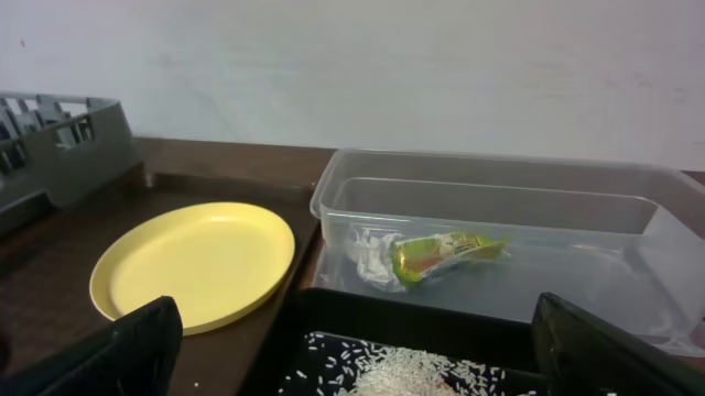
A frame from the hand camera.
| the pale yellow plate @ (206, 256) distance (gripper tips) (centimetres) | 31.0 |
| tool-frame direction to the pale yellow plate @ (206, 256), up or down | down |
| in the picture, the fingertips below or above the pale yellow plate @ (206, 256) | below |
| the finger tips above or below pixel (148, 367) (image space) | above |
